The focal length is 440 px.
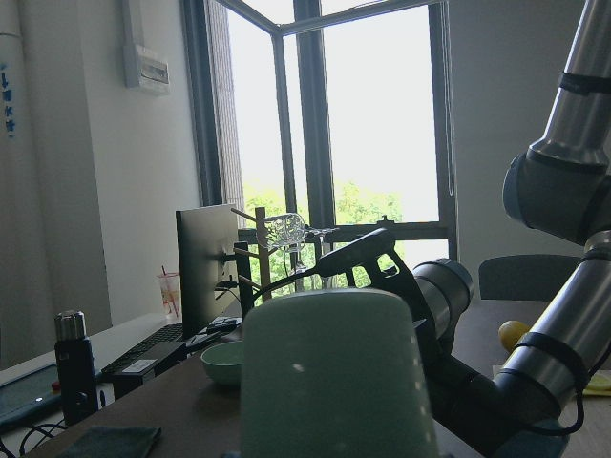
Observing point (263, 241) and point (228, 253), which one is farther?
point (228, 253)

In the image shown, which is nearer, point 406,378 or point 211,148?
point 406,378

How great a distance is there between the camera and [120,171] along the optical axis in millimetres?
2492

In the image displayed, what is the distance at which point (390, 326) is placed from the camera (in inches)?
3.58

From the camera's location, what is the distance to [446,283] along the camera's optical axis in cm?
52.4

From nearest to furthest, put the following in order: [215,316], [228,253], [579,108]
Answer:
[579,108]
[215,316]
[228,253]

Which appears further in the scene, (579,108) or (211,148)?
(211,148)

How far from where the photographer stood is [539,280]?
182.9cm

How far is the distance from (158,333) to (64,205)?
1281 mm

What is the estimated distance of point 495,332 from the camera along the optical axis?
1.05 metres

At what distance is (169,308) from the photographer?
5.744ft

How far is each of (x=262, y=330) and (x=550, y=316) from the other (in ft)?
1.77

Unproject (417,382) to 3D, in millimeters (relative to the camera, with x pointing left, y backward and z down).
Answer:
(-22, -88, 30)

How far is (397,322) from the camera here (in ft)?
0.30

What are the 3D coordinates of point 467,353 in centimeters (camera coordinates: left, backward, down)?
(-34.3, -94.4, 25.9)

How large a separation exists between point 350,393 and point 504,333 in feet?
3.19

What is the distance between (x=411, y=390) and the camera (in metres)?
0.09

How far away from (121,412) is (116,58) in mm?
2251

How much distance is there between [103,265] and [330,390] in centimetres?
252.7

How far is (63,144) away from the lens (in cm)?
233.7

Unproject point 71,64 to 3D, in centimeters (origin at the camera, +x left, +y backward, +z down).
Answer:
(120.3, -226.9, -85.8)

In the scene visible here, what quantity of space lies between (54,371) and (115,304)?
1280mm

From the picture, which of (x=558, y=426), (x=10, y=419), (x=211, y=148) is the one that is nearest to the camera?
(x=558, y=426)
